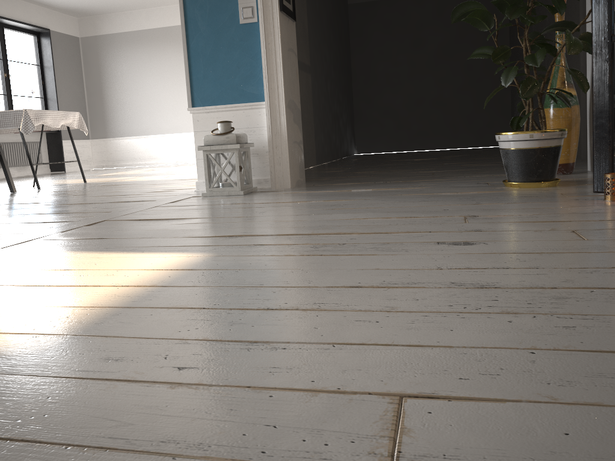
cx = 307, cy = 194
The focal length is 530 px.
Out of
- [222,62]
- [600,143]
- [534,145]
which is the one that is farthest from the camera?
[222,62]

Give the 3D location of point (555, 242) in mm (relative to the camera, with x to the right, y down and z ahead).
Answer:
(682, 132, 1462)

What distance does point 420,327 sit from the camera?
0.89 m

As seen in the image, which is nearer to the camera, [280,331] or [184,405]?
[184,405]

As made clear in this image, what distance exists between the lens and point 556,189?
263cm

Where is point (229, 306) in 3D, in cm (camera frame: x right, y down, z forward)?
(-16, 23, 107)

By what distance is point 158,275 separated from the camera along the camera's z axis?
138 cm

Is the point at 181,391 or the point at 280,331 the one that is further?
the point at 280,331

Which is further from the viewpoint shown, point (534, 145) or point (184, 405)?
point (534, 145)

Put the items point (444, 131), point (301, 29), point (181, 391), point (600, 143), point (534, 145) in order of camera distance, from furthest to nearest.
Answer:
1. point (444, 131)
2. point (301, 29)
3. point (534, 145)
4. point (600, 143)
5. point (181, 391)

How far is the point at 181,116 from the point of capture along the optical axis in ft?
33.6

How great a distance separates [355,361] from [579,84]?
7.73 ft

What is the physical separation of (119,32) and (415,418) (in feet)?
36.0

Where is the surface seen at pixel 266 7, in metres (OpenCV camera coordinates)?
(-0.27, -1.23, 3.50)

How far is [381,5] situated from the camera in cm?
914

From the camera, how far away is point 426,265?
51.4 inches

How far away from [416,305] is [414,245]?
0.55 metres

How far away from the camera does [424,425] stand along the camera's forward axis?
593 millimetres

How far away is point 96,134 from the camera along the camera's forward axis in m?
10.7

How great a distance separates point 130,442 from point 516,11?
270 cm

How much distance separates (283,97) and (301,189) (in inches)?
25.3

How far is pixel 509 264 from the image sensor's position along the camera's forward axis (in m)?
1.26

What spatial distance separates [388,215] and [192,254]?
0.85 meters
